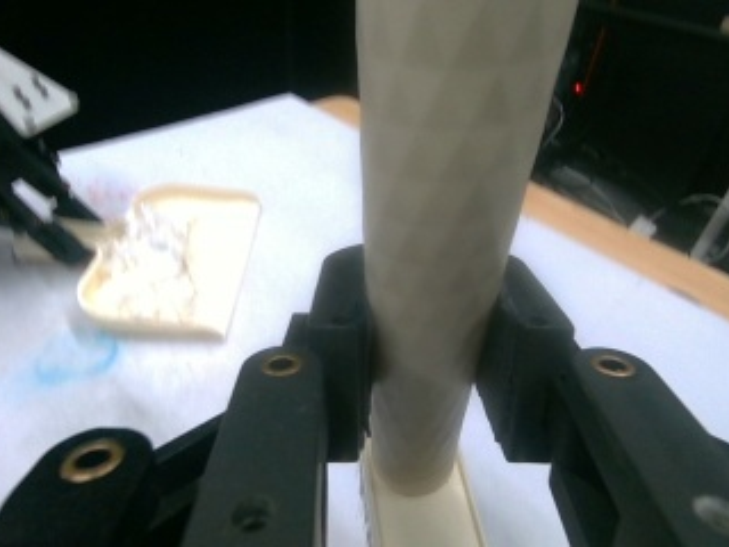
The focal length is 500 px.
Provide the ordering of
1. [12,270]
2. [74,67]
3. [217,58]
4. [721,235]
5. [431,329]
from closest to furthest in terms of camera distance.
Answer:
1. [431,329]
2. [12,270]
3. [74,67]
4. [217,58]
5. [721,235]

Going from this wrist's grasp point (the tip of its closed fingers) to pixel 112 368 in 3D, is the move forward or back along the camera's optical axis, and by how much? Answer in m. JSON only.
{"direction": "forward", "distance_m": 0.210}

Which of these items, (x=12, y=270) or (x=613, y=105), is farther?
(x=613, y=105)

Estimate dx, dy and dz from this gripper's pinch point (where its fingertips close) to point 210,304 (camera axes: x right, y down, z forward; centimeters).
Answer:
(-12.5, 1.6, 25.6)

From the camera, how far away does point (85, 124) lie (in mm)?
1066

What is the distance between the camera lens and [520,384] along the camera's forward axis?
0.078 m

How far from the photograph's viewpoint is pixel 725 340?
0.368 m

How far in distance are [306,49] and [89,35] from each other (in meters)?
0.602

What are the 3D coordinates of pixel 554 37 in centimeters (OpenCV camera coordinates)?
(2.2, -2.7, 5.5)

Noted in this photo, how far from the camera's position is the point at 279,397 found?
0.214ft

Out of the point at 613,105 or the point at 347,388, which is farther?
the point at 613,105

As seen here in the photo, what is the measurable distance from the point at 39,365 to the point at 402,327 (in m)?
0.323

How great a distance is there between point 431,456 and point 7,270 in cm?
39.9

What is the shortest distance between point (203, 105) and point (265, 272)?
1028 mm

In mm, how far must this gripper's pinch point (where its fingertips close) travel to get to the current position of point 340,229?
348

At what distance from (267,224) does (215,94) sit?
0.976 meters

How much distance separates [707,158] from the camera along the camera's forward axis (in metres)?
1.471

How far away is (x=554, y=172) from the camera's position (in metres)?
1.951

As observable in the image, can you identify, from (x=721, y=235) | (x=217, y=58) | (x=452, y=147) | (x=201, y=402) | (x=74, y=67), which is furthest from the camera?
(x=721, y=235)

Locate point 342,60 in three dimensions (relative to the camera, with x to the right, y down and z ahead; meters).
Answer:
(-0.067, -0.670, 1.555)

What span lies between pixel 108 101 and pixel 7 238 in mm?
793

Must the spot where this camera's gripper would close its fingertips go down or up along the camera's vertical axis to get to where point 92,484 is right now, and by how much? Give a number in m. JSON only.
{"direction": "down", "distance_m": 0.017}

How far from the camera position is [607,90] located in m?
1.751

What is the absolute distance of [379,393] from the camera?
100 mm

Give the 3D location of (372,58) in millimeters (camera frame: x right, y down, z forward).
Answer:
(1, -26, 59)

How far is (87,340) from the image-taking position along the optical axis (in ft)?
1.111
